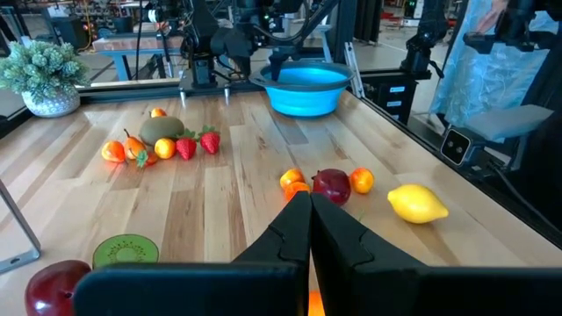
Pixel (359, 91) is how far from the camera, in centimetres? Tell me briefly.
I'd estimate 71.5 centimetres.
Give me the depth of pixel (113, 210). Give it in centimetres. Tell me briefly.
About 35.4 centimetres from the camera.
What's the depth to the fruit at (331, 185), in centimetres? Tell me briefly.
It's 33.7 centimetres away.
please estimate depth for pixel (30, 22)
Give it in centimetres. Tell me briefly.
It's 389.7 centimetres away.
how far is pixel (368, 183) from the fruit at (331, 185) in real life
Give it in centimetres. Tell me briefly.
The distance is about 6.2 centimetres.
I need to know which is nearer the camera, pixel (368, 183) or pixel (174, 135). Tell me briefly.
Looks like pixel (368, 183).
